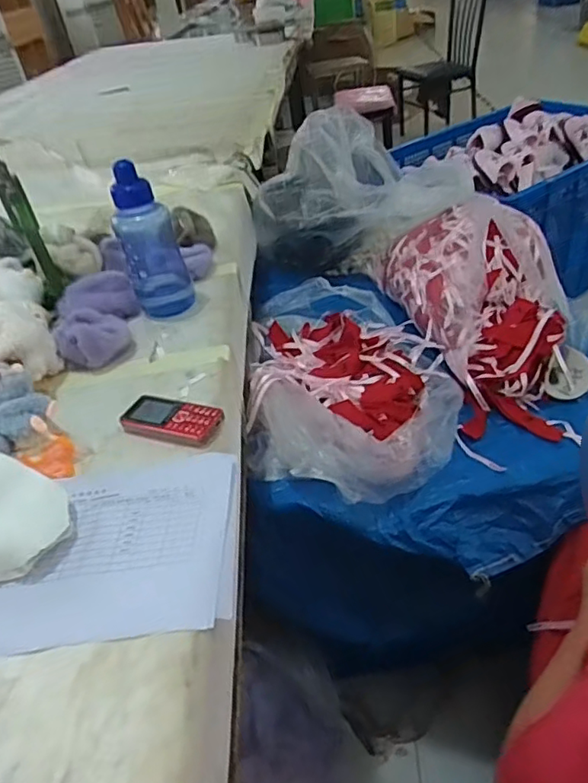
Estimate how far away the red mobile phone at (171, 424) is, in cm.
72.6
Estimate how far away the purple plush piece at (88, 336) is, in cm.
88.1
